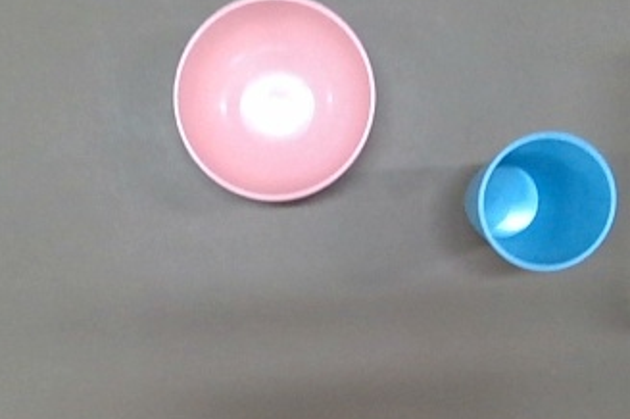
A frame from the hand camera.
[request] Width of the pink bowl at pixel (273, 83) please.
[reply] 13.7 centimeters or so.
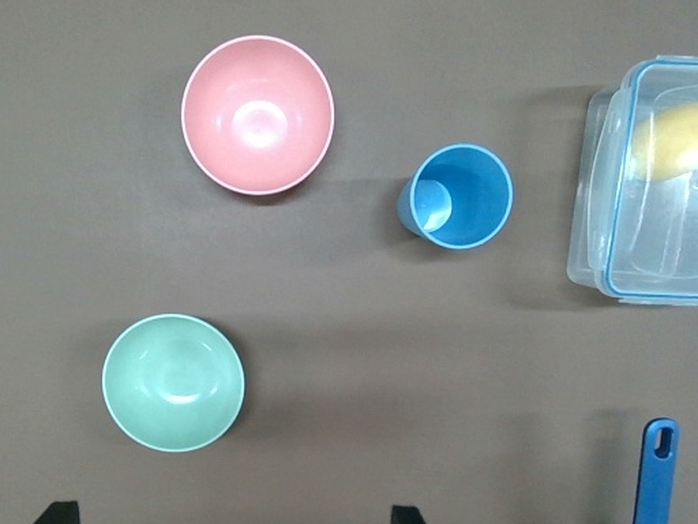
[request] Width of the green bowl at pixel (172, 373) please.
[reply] 13.5 centimeters or so.
